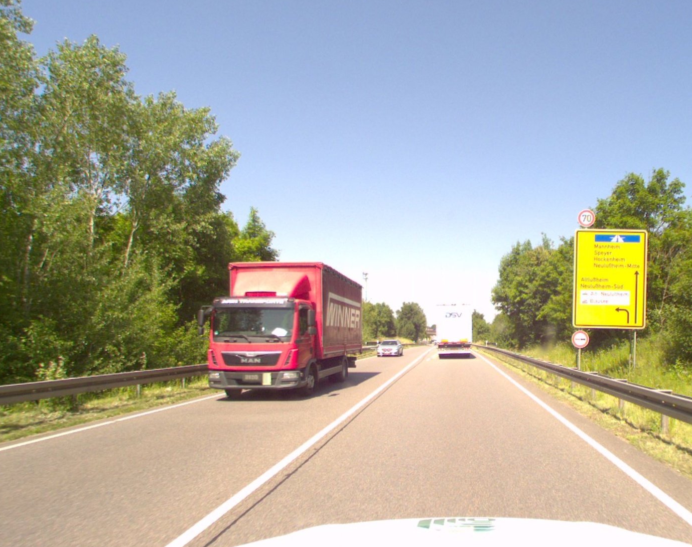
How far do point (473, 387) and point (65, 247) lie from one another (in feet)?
40.9

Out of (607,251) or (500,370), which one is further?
(500,370)

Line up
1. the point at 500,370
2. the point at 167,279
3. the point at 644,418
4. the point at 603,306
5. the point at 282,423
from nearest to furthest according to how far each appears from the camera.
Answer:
the point at 644,418 → the point at 282,423 → the point at 603,306 → the point at 500,370 → the point at 167,279

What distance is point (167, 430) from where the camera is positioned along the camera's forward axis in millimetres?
8540

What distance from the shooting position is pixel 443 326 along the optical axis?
33424mm

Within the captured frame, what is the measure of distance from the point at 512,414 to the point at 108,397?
10.8 meters

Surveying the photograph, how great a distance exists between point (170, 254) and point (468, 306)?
19.3 m

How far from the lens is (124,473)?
5889mm

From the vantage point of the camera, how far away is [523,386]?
45.7ft

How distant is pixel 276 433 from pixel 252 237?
1019 inches

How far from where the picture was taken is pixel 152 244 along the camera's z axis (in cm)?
2471

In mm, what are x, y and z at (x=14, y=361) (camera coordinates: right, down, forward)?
(-7403, 2115, 12901)

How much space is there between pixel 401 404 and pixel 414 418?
2.02 metres

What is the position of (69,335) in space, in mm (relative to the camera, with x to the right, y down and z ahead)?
(-8244, 2014, 16974)

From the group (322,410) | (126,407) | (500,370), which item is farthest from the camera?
(500,370)

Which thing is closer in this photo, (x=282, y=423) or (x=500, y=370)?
(x=282, y=423)

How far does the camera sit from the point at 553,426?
7295 millimetres

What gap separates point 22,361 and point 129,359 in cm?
350

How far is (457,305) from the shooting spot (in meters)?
33.5

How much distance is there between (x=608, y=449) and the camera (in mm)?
5615

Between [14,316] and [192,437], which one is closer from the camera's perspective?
[192,437]

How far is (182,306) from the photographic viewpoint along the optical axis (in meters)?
24.7

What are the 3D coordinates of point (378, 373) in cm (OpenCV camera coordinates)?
(146, 426, 2057)
